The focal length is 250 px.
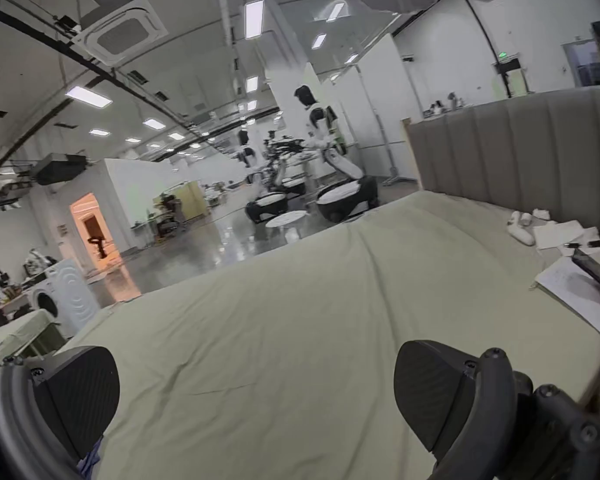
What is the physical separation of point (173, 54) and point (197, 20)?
148.2cm

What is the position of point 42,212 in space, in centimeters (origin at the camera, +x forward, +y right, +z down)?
(454.6, -759.9, -75.4)

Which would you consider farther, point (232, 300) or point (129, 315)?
point (129, 315)

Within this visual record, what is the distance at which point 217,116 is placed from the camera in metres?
7.632

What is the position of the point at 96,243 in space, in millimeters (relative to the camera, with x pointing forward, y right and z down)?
(5969, -6302, 163)

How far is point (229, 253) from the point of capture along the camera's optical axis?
10.688ft

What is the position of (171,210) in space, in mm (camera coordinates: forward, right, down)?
(6877, -3920, -893)

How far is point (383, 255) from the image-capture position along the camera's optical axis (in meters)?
0.770

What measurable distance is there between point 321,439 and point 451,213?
2.821 feet

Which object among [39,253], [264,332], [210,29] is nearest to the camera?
[264,332]

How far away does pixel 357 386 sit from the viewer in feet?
1.218

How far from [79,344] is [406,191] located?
3.370 metres

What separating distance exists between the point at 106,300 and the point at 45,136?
670.9 centimetres

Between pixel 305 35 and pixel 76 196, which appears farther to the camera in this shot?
pixel 305 35

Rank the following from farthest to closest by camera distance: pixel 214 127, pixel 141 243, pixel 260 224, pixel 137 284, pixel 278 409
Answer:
pixel 214 127
pixel 141 243
pixel 260 224
pixel 137 284
pixel 278 409

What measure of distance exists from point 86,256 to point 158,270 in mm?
4760

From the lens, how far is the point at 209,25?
4662 millimetres

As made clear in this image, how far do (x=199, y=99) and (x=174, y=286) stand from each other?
337.66 inches

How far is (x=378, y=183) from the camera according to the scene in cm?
376.2

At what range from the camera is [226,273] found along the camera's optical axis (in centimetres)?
110.0

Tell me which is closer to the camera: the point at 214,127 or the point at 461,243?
the point at 461,243

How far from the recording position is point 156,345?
641 millimetres

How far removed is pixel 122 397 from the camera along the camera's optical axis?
42.8 centimetres
